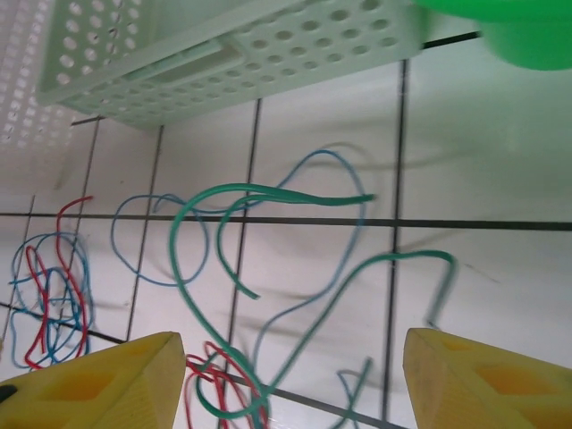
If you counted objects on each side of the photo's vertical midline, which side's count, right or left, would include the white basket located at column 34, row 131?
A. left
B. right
A
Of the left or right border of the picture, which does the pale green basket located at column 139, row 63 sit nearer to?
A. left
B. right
A
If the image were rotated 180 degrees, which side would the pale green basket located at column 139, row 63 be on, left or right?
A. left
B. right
B
